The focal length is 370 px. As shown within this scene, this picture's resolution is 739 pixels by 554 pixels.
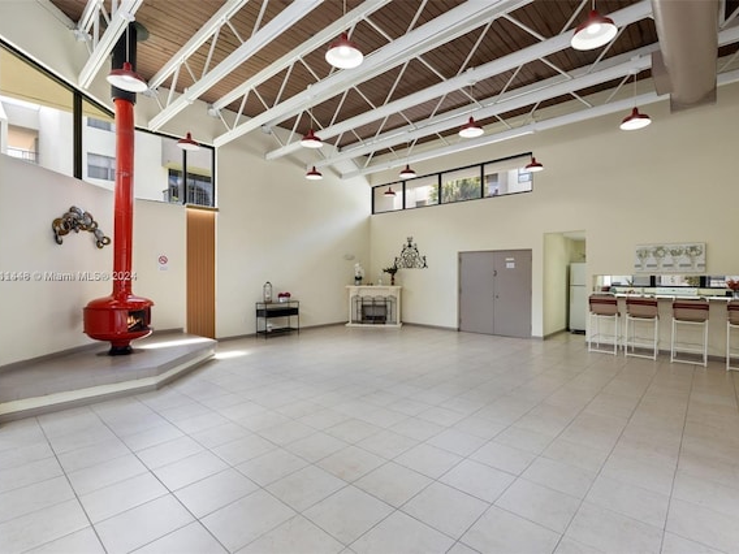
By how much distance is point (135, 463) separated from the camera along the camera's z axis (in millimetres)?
2858

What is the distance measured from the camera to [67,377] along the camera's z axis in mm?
4170

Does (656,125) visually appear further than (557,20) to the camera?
Yes

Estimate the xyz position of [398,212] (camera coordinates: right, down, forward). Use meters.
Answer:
(0.85, -1.81, 10.33)

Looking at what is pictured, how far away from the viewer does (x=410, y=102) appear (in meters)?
5.76

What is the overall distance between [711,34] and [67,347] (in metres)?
7.96

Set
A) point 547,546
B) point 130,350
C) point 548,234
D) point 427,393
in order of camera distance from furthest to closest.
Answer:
1. point 548,234
2. point 130,350
3. point 427,393
4. point 547,546

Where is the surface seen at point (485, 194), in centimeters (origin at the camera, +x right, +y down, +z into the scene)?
(275, -194, 853)

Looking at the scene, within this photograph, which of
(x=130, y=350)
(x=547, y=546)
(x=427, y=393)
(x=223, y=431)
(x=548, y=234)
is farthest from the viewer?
(x=548, y=234)

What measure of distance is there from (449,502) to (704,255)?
20.5 ft

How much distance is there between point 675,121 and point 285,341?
8.20 meters

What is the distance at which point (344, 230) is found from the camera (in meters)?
10.4

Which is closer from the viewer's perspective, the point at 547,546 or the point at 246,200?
the point at 547,546

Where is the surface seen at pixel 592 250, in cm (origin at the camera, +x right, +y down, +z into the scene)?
(431, -51, 690)

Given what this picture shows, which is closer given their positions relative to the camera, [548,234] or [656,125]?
[656,125]

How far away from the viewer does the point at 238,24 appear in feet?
16.3

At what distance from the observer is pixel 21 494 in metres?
2.49

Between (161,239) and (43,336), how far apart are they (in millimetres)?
2667

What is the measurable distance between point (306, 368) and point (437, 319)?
475cm

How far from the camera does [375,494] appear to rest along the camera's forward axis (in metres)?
2.39

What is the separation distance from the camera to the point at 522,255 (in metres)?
7.99

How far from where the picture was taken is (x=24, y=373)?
4.32 m

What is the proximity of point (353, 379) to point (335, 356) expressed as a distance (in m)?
1.41
